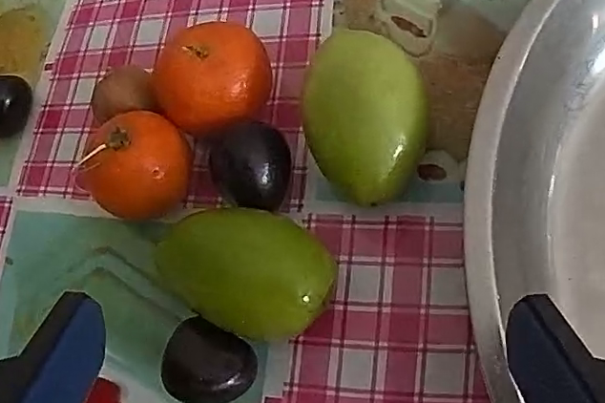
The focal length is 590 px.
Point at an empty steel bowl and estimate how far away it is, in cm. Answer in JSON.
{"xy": [505, 100], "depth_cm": 15.3}
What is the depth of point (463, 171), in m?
0.182
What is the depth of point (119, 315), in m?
0.188
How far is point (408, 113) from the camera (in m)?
0.162
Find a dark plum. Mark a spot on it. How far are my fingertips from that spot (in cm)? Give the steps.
Where the fingertips would meet: at (305, 305), depth ≈ 12.9 cm
Dark plum: at (252, 164), depth ≈ 17.7 cm
Ahead = object depth - fingertip depth = 17.7 - 12.9 = 4.8 cm
Right of the fingertips ≈ -1.6 cm
Down from the fingertips ≈ -3.0 cm
Total distance = √(ahead² + right² + down²) = √(4.8² + (-1.6)² + (-3.0)²) = 5.9 cm
